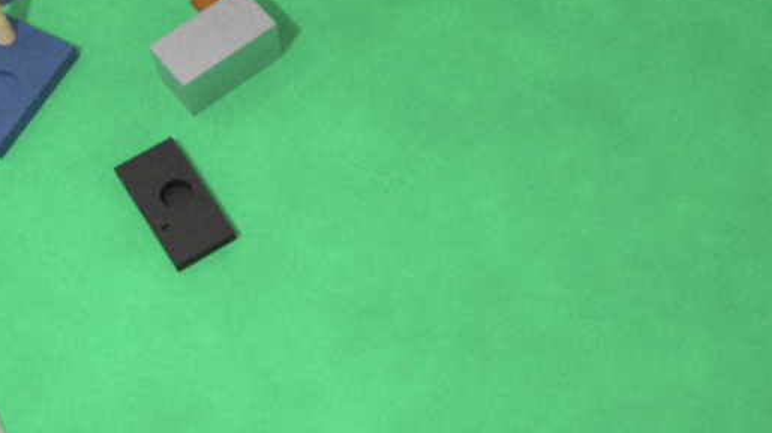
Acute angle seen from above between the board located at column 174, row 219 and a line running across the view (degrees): 57 degrees
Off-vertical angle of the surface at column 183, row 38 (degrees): 90 degrees
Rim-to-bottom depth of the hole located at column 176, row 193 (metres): 0.009 m
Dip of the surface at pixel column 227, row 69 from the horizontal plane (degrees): 90 degrees
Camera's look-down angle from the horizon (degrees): 65 degrees
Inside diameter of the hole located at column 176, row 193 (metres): 0.022 m
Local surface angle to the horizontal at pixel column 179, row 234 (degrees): 1 degree
